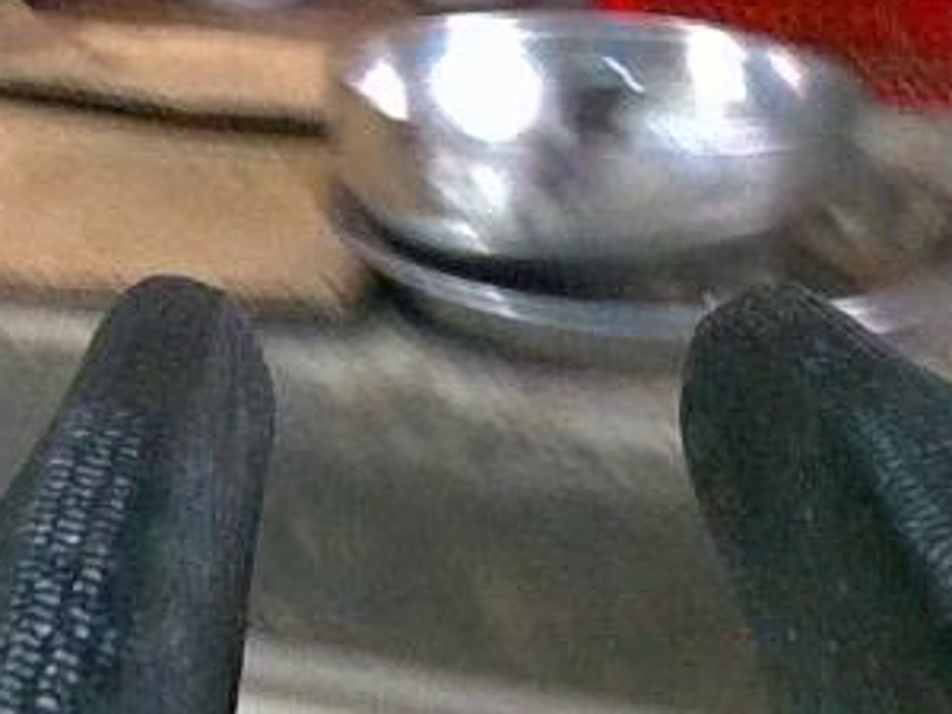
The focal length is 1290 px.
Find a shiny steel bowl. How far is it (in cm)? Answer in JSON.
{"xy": [728, 153], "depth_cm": 30.2}
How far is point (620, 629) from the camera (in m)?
0.31
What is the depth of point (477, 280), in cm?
32.8
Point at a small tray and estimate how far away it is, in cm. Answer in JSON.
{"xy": [890, 249], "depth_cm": 33.8}
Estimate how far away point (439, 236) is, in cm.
32.7
